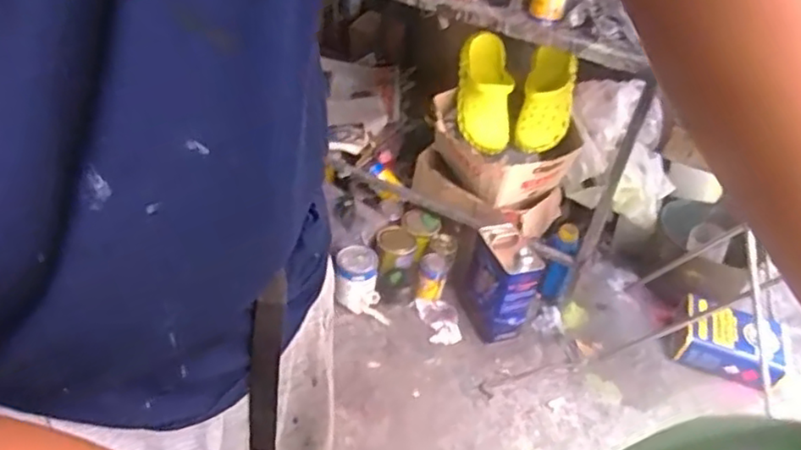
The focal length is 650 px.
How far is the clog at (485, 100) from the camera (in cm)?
160.1
